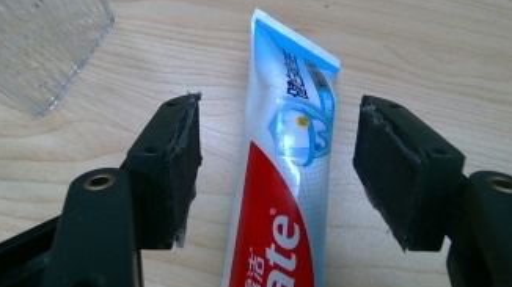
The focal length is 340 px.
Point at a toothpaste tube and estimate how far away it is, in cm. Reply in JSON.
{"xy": [275, 254], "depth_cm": 11.5}
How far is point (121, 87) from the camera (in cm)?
19.6
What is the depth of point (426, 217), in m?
0.073
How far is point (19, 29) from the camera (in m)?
0.152
